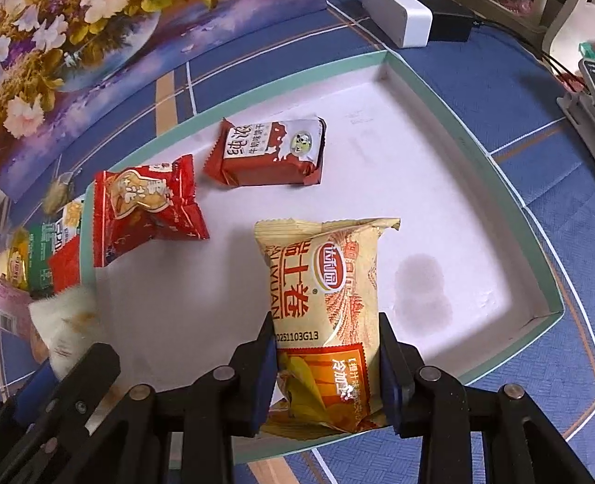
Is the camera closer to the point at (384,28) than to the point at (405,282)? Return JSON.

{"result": false}

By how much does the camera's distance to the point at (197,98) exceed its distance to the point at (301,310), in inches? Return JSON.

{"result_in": 6.3}

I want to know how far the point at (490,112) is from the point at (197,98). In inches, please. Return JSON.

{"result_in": 11.0}

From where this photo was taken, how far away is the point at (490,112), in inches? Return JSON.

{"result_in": 7.3}

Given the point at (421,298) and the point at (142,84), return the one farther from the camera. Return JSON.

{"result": "point at (142,84)"}

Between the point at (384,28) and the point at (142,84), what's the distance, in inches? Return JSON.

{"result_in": 11.9}

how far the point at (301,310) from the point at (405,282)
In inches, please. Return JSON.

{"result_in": 3.4}

